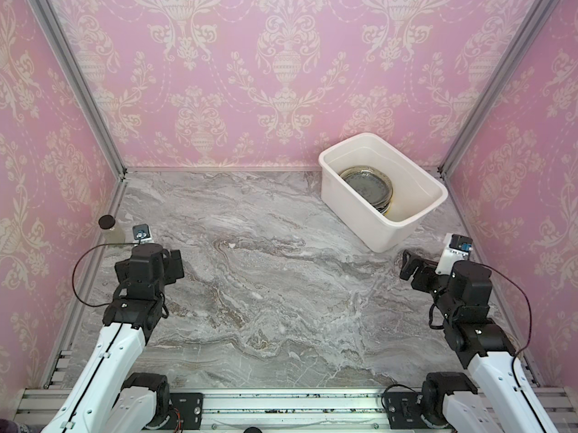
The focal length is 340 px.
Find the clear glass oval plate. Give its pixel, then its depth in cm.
(377, 188), 111.5 cm
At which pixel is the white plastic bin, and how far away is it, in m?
(414, 190), 1.011 m
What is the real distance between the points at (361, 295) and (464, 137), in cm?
64.8
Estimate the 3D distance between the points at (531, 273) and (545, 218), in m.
0.147
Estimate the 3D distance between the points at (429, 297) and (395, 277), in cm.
9.9
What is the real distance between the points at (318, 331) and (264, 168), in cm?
62.5
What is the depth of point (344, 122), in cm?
111.9
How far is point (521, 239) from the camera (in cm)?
92.7
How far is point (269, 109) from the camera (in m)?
1.079
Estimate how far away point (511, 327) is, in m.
0.926
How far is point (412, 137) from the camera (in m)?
1.172
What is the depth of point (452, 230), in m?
1.077
